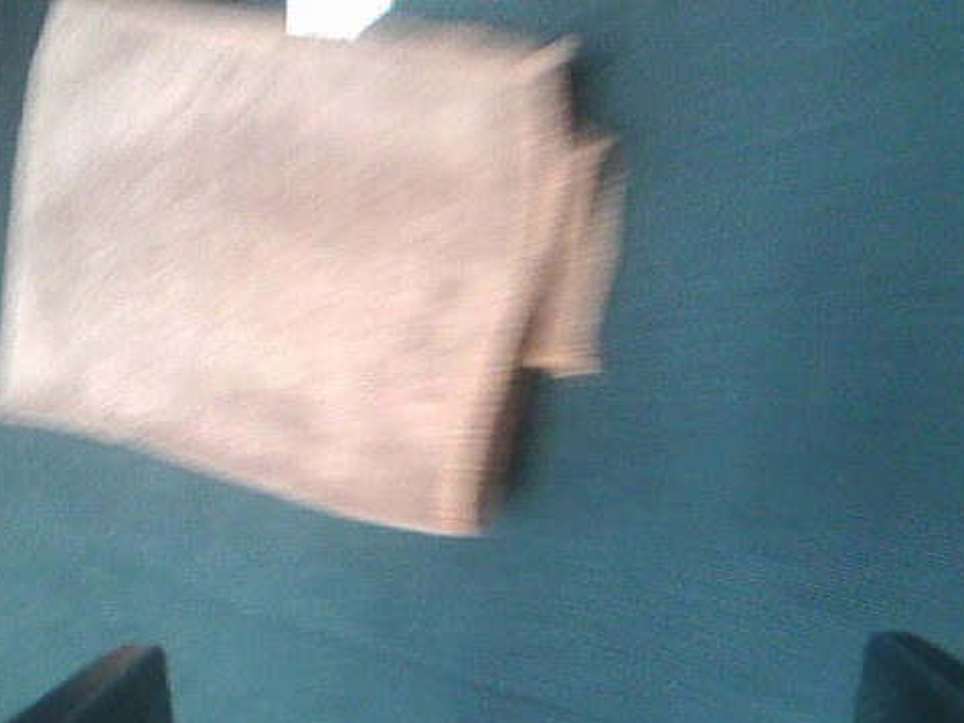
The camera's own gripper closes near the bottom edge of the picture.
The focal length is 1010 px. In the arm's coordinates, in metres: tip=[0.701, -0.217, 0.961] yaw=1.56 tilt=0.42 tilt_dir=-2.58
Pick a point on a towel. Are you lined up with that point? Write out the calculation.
Towel: at (282, 256)
Spot straight below the gripper: (635, 551)
Error right in the picture ≈ -0.107 m
Error up in the picture ≈ 0.087 m
Picture right, in the arm's axes = (cos(yaw), sin(yaw)) = (cos(1.56), sin(1.56)) = (0.011, 1.000)
Picture up, in the arm's axes = (-sin(yaw), cos(yaw)) = (-1.000, 0.011)
Move = error right × picture right + error up × picture up = -0.107 × (0.011, 1.000) + 0.087 × (-1.000, 0.011) = (-0.088, -0.106) m
Goal = tip + move = (0.701, -0.217) + (-0.088, -0.106) = (0.613, -0.323) m
Length of the move = √((-0.088)² + (-0.106)²) = 0.138 m
Lined up (within 0.02 m)? 0.138 ≥ 0.02, so no
